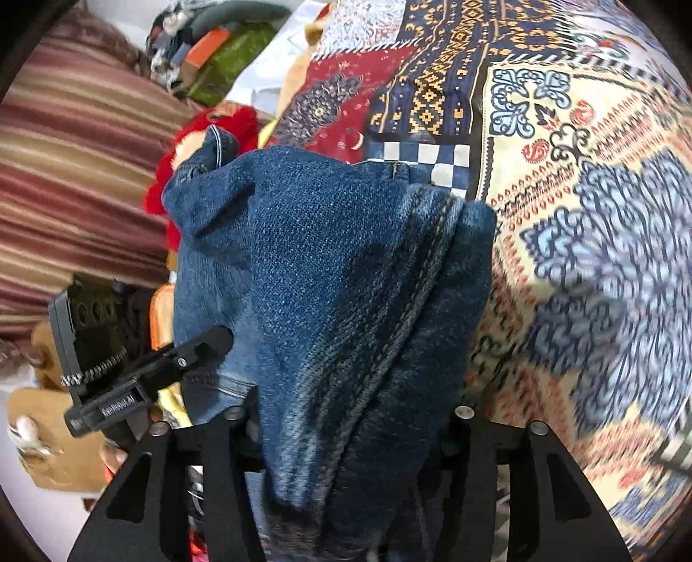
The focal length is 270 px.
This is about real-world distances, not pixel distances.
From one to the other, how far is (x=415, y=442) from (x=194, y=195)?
0.15 meters

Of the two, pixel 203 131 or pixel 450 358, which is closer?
pixel 450 358

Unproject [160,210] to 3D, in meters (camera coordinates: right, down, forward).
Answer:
(-0.379, -0.163, 0.417)

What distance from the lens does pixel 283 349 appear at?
0.238ft

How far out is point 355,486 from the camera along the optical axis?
6.1 cm

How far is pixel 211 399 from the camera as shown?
0.533 feet

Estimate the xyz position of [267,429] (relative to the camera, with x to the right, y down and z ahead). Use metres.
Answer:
(-0.025, 0.043, 0.072)

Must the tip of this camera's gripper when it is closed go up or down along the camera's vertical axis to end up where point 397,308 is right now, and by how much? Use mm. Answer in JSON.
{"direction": "up", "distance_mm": 32}

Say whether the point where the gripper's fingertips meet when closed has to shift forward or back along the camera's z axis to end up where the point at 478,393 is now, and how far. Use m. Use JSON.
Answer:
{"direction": "back", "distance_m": 0.023}

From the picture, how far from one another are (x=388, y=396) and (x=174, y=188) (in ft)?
0.53

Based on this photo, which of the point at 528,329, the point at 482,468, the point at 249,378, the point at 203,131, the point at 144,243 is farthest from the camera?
the point at 144,243

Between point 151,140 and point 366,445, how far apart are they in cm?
174.5

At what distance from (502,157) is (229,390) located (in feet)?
0.72

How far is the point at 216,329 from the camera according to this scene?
15.2 centimetres

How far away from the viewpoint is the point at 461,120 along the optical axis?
134 millimetres

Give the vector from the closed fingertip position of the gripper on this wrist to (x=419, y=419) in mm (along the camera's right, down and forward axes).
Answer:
(18, -1, -63)

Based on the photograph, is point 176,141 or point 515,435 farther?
point 176,141

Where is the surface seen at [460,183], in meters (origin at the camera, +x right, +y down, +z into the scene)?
(0.071, -0.069, 0.149)

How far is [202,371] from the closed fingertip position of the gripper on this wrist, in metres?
0.12

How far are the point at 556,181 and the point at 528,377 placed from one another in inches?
3.79

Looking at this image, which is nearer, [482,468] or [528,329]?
[482,468]

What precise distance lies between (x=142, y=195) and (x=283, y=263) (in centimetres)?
161.8

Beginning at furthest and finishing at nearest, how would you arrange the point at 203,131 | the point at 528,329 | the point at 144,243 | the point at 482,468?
the point at 144,243, the point at 203,131, the point at 528,329, the point at 482,468

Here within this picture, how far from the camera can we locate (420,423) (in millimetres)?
66

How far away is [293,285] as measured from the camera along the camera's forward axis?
74 mm

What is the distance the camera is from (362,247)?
0.07 meters

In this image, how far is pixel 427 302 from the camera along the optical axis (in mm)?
65
